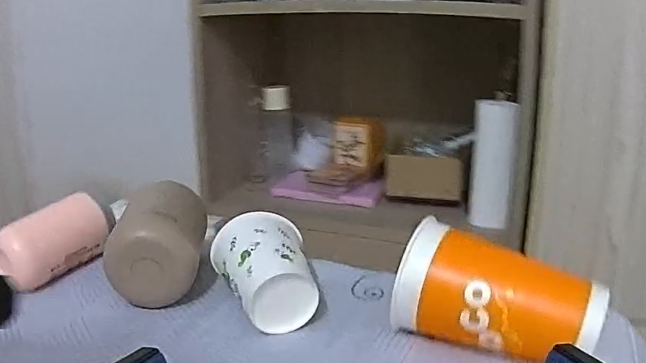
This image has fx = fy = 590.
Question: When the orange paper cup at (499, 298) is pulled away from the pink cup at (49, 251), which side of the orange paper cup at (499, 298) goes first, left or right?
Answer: Right

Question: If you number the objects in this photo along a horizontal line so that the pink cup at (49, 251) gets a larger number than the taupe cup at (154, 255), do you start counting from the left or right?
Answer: Right

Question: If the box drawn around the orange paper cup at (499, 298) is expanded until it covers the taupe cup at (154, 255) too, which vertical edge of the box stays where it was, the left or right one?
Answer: Right

